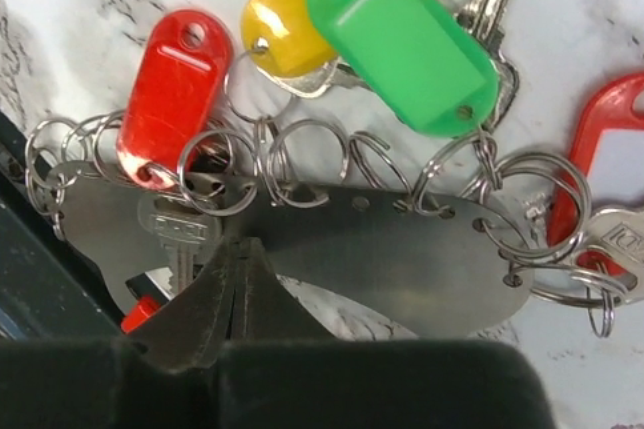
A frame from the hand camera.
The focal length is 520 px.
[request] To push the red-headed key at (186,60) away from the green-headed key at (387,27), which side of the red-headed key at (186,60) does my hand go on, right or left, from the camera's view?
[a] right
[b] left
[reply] a
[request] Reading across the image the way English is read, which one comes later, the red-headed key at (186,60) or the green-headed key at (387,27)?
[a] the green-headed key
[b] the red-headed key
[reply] a
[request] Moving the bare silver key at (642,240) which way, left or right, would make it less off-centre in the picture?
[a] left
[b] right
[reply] a
